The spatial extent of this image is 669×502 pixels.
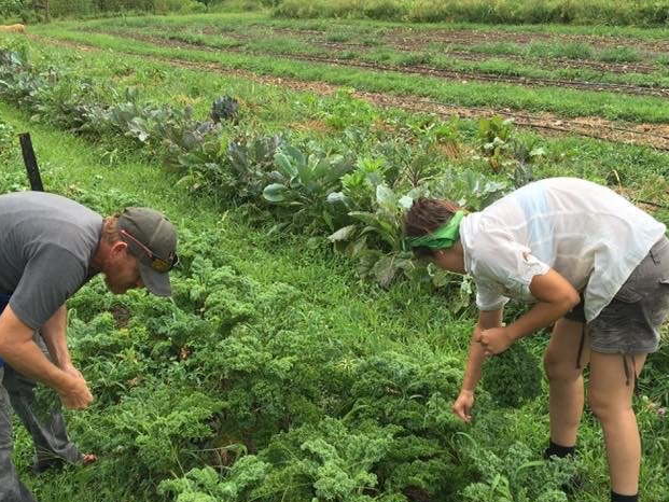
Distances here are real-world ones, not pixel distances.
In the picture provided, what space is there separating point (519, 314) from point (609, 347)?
1940 millimetres

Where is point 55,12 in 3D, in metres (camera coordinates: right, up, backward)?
(-14.85, 12.63, -37.33)

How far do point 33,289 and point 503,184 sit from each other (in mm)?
4045

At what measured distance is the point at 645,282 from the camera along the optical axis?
2.58 m

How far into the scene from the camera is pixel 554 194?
8.72ft

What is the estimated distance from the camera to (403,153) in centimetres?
722

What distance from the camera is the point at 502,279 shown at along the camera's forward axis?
2.52 meters

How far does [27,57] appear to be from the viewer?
53.8ft

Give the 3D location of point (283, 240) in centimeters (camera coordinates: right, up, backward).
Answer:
(-46, 9, -627)

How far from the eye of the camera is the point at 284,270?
5.59 metres

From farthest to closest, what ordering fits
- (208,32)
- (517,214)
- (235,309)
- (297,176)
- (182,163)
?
(208,32)
(182,163)
(297,176)
(235,309)
(517,214)

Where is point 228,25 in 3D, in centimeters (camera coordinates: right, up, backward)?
(-418, 884, -2787)

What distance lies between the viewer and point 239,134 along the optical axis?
8.34m

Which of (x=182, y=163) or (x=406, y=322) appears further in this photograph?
(x=182, y=163)

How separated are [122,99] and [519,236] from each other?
9518 millimetres

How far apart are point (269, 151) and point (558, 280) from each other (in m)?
4.95

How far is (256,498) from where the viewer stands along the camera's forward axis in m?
2.90

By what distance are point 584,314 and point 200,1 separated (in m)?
42.9

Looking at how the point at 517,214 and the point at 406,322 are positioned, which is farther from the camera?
the point at 406,322

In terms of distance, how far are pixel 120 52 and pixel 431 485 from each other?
20.2 metres

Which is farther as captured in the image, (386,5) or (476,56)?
(386,5)

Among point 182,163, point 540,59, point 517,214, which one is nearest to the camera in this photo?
point 517,214

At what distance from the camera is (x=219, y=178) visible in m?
7.23
